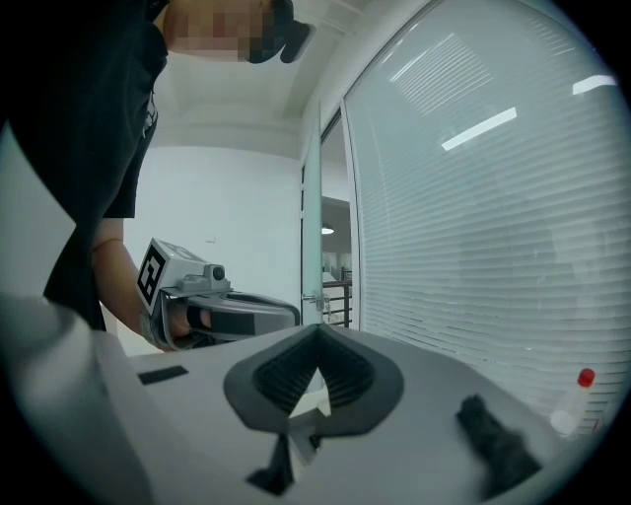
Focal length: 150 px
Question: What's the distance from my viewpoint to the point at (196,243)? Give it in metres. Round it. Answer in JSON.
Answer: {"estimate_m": 1.33}

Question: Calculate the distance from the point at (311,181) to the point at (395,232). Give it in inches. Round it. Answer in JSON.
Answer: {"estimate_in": 31}

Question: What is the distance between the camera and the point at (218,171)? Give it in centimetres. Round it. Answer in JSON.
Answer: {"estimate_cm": 146}

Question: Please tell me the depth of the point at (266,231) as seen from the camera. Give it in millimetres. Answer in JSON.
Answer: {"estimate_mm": 1584}

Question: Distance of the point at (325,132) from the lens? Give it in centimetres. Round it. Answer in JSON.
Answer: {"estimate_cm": 112}

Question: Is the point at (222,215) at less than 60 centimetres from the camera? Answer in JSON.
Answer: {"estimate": false}

